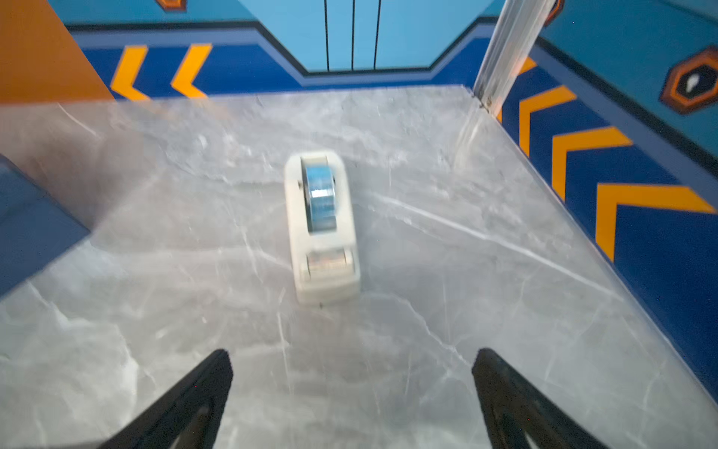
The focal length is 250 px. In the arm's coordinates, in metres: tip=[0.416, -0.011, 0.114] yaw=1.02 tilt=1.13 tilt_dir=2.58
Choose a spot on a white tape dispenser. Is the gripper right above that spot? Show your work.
White tape dispenser: at (321, 228)
Spot straight below the gripper: (351, 393)
Error right in the picture ≈ -0.025 m
Error up in the picture ≈ 0.098 m
Picture right, in the arm's axes = (cos(yaw), sin(yaw)) = (cos(1.02), sin(1.02)) = (0.523, 0.852)
Picture up, in the arm's axes = (-sin(yaw), cos(yaw)) = (-0.852, 0.523)
Move = error right · picture right + error up · picture up = -0.025 · (0.523, 0.852) + 0.098 · (-0.852, 0.523) = (-0.097, 0.030) m
Goal = tip + move = (0.416, -0.011) + (-0.097, 0.030) = (0.319, 0.019) m
Length of the move = √((-0.097)² + 0.030²) = 0.102 m
Lined up (within 0.02 m)? 0.102 ≥ 0.02, so no
